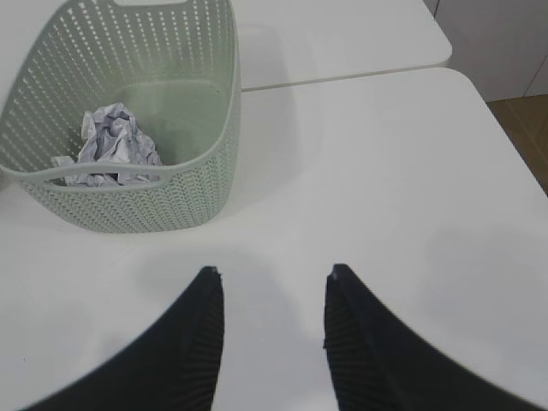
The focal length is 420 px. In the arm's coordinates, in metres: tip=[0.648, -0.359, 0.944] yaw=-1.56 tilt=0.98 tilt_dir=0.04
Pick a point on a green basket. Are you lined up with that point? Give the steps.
Green basket: at (171, 201)
Spot straight below the gripper: (280, 371)
Offset right in the image ≈ -0.068 m
Offset up in the image ≈ 0.097 m
Image right, in the arm's axes = (cos(yaw), sin(yaw)) = (cos(-1.56), sin(-1.56)) = (0.011, -1.000)
Image up, in the arm's axes = (-sin(yaw), cos(yaw)) = (1.000, 0.011)
Move = offset right × image right + offset up × image up = -0.068 × (0.011, -1.000) + 0.097 × (1.000, 0.011) = (0.096, 0.069) m
New position = tip + move = (0.648, -0.359) + (0.096, 0.069) = (0.744, -0.290) m
Distance to move = √(0.096² + 0.069²) = 0.118 m
Lined up (within 0.02 m)? 0.118 ≥ 0.02, so no
